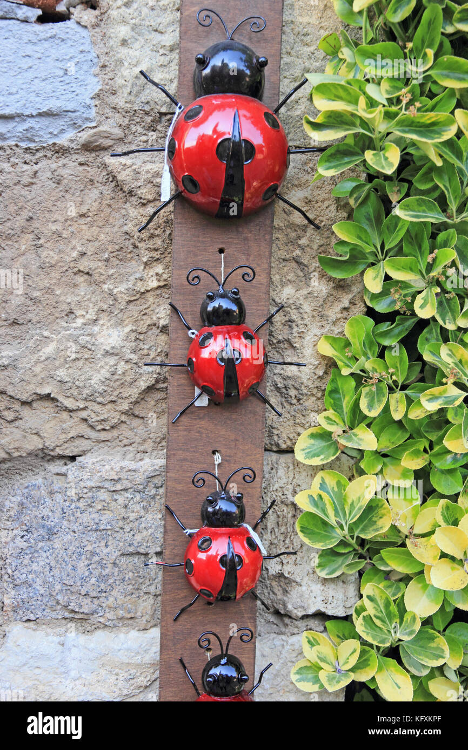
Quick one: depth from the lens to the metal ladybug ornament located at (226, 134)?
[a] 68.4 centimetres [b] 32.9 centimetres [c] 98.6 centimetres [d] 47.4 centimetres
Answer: a
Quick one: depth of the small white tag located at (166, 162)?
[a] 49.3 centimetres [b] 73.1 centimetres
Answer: b
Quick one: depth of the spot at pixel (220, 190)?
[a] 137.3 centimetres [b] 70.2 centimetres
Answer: b
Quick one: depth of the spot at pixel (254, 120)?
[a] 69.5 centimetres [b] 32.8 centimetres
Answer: a
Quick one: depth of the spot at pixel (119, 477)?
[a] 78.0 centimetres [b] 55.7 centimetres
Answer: a
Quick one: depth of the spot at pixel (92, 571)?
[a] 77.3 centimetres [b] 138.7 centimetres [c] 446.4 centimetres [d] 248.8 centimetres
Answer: a
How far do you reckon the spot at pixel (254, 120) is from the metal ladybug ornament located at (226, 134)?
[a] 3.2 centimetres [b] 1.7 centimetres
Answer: a
